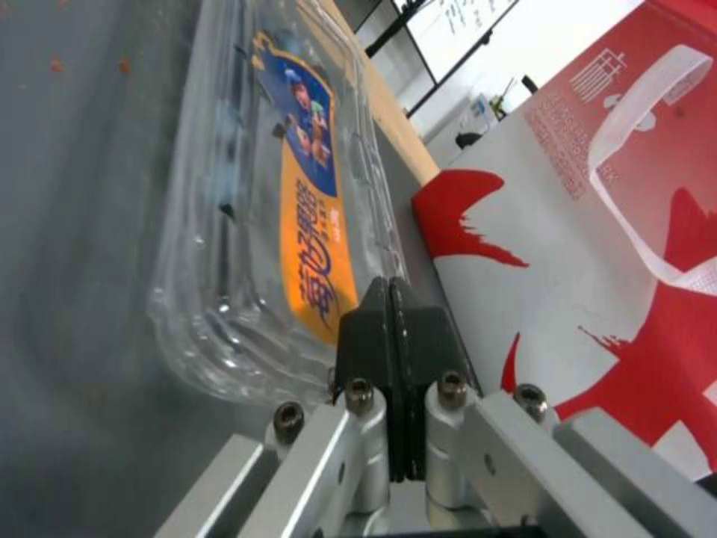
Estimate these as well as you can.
Pixel x=404, y=366 and pixel x=535, y=329 differ in depth, and the closer of them is pixel x=404, y=366.
In camera coordinates, pixel x=237, y=124 has a depth of 18.8cm.
Comparing pixel x=690, y=458 and pixel x=43, y=385, the more distant object is pixel x=690, y=458.
Pixel x=688, y=409 lies at roughly 25.3cm from the camera.
The vector from pixel x=43, y=385 to pixel x=535, y=329 has a length of 32.4cm.
Measured from the camera, pixel x=709, y=389 is 24.7cm away.
The direct distance between pixel x=688, y=409 and pixel x=404, y=366 works out to 26.5cm.
